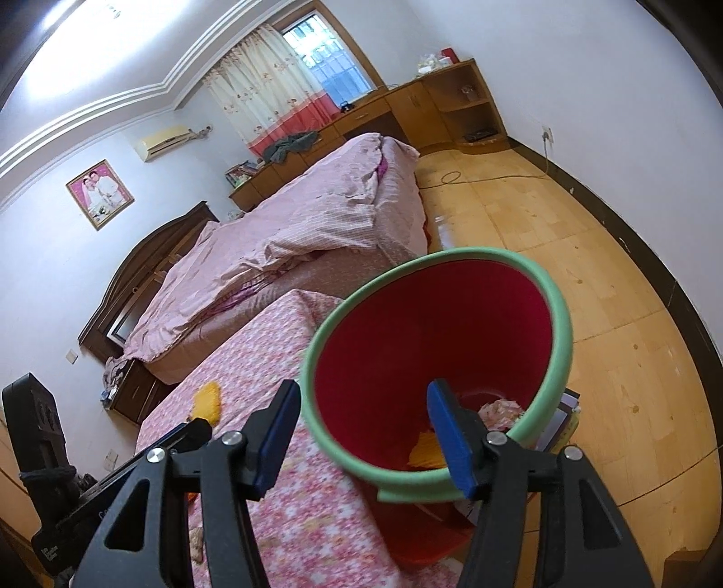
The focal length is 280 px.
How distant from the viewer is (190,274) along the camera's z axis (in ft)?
6.079

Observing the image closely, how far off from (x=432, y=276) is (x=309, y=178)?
65.43 inches

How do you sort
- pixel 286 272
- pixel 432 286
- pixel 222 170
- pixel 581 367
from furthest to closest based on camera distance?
1. pixel 222 170
2. pixel 286 272
3. pixel 581 367
4. pixel 432 286

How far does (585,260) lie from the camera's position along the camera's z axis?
2.580ft

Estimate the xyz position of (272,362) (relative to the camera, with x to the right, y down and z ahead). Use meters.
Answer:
(-0.122, 0.064, 0.359)

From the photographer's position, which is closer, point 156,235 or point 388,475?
point 388,475

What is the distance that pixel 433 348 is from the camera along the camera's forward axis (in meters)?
0.369

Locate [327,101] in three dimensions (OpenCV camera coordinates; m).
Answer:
(-0.396, -2.429, 2.465)

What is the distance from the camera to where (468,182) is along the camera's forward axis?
1.651 meters

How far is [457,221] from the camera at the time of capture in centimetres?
139.3

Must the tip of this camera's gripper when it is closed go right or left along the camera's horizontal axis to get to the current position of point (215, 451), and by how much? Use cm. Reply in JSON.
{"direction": "left", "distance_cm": 4.5}

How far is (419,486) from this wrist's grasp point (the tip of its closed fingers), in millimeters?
84

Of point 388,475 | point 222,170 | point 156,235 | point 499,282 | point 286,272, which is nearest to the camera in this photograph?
point 388,475

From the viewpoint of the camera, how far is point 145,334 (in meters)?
1.556

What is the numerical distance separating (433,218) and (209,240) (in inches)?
78.52

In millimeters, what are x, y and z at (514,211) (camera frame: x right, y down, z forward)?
(780, -526, 1199)

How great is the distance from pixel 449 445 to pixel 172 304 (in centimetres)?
200.6

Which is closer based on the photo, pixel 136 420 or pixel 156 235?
pixel 136 420

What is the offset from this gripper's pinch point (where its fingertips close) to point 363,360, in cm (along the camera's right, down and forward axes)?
(0.0, 1.9, 20.2)

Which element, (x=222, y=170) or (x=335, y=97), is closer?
(x=335, y=97)

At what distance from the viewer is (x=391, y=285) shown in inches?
12.79

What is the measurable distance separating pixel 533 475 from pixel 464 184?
195.1cm

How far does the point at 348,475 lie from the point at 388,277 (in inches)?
8.56

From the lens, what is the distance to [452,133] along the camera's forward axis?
204.8 centimetres

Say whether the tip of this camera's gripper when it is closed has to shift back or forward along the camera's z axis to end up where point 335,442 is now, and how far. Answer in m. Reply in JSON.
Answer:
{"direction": "forward", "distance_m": 0.073}

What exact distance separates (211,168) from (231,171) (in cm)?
30.1

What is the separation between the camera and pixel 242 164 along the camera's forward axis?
3.105 meters
